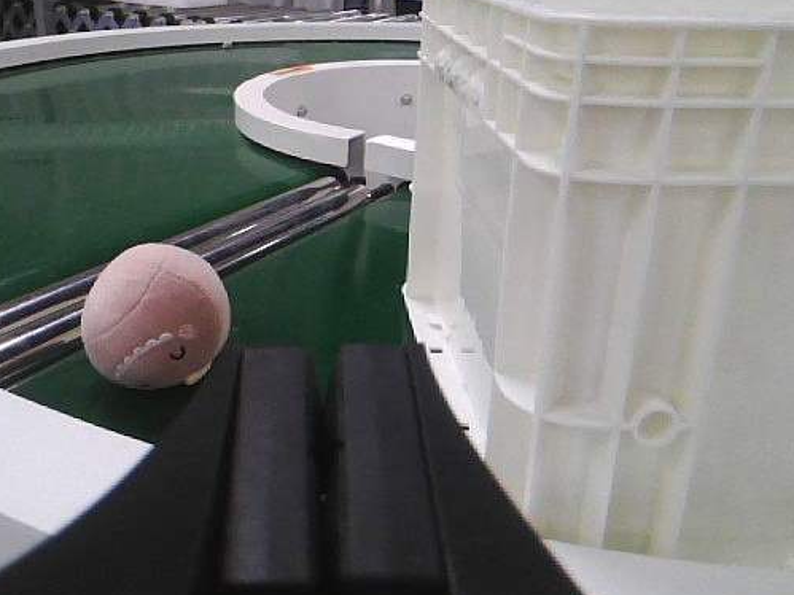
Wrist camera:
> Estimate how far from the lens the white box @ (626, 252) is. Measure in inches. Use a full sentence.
Along the camera's viewing axis, the white box @ (626, 252) is 10.6 in out.
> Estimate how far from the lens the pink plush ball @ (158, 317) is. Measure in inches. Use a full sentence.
Along the camera's viewing axis, the pink plush ball @ (158, 317) is 16.7 in out.
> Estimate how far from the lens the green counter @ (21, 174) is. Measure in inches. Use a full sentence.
Along the camera's viewing axis, the green counter @ (21, 174) is 31.9 in out.
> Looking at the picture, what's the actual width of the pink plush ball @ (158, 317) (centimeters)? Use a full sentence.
To grasp the pink plush ball @ (158, 317), the gripper must open about 8.2 cm.
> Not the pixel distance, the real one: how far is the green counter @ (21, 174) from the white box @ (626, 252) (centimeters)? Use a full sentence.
The Euclidean distance from the green counter @ (21, 174) to the white box @ (626, 252) measures 68.1 cm.
